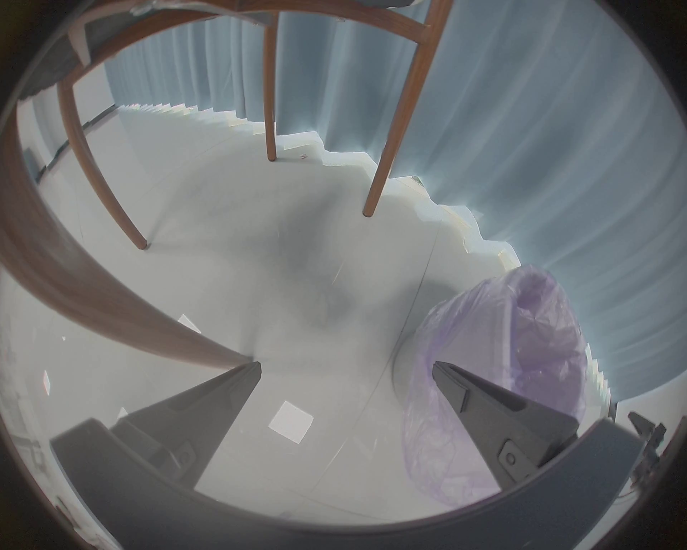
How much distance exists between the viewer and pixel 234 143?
1.663 ft

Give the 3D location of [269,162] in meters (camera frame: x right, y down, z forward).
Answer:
(-0.222, -0.344, 0.488)

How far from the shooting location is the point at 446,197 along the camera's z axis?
18.35 inches

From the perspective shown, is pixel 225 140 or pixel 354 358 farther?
pixel 225 140

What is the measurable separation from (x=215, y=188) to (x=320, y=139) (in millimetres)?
426

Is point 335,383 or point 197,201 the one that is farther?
point 197,201

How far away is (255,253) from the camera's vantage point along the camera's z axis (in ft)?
1.174

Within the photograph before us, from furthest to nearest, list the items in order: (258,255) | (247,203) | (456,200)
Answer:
1. (456,200)
2. (247,203)
3. (258,255)

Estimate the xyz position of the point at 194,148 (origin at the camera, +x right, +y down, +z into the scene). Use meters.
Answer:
(-0.535, -0.456, 0.468)

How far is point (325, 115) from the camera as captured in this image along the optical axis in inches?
18.42

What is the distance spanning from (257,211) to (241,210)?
39 mm

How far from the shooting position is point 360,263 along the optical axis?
0.395 metres

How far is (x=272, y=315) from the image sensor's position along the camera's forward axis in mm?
314

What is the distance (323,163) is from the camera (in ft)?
1.723

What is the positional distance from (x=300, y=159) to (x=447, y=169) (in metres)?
0.433

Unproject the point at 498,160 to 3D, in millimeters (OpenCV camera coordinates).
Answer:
(409, -302, 347)

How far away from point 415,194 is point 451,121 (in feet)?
0.812

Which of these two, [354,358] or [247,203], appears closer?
[354,358]

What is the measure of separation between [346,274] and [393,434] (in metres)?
0.318

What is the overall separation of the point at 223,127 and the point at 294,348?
873 mm

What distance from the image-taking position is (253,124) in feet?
1.869

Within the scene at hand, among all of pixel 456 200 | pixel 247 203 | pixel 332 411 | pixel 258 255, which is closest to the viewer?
pixel 332 411

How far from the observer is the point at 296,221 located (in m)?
0.410
